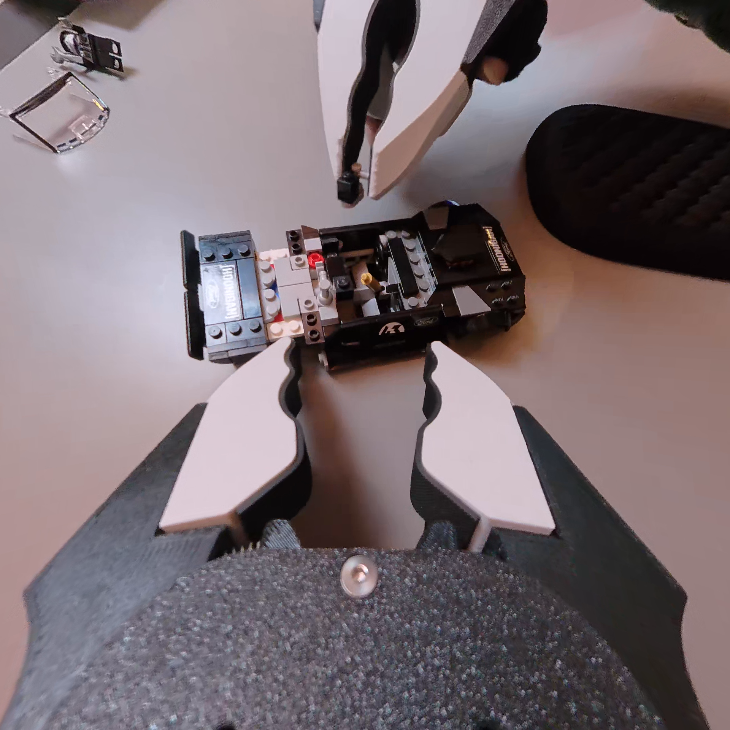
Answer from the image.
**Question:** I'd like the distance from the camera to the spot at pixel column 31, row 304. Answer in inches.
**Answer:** 6.1 in

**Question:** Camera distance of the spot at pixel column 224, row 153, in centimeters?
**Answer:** 20.1 cm

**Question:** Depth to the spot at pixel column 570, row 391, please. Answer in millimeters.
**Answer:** 165 mm

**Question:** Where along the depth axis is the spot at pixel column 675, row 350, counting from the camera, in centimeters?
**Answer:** 17.9 cm

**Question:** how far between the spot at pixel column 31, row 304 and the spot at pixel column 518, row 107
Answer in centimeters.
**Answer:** 35.0 cm

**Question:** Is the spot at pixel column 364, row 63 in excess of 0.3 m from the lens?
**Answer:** No

